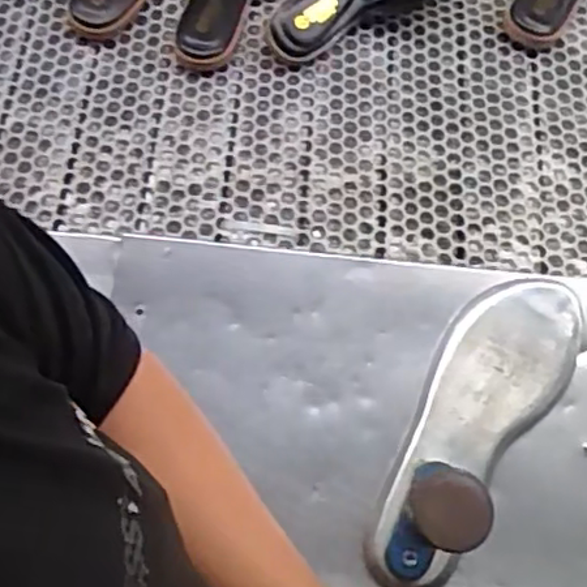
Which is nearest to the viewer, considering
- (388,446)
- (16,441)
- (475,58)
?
(16,441)

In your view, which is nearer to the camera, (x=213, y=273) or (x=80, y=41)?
(x=213, y=273)

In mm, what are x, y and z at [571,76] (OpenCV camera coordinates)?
(260, -203, 750)

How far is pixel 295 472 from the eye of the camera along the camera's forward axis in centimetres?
55.7

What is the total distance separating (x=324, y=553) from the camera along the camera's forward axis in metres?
0.539

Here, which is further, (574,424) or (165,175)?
(165,175)

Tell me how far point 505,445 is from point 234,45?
1.374ft

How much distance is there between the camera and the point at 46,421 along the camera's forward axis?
0.290m

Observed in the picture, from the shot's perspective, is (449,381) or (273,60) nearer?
(449,381)

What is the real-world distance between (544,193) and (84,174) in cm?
39.6

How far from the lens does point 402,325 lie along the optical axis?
60.1 cm

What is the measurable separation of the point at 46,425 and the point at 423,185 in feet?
1.544

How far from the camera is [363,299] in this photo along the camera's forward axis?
0.606 metres

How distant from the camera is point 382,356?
59.2cm

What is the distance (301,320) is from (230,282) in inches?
2.41

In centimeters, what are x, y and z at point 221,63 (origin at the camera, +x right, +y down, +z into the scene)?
(-6.6, -21.1, 72.2)

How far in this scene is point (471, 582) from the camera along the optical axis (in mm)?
538

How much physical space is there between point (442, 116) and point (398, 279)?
0.193 m

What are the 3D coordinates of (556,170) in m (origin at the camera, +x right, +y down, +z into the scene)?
(0.230, -0.108, 0.705)

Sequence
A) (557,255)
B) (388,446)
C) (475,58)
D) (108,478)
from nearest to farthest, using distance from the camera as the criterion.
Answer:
(108,478) → (388,446) → (557,255) → (475,58)

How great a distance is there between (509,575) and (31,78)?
568 millimetres

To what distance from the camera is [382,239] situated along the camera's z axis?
0.664m

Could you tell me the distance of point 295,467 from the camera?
55.9 centimetres
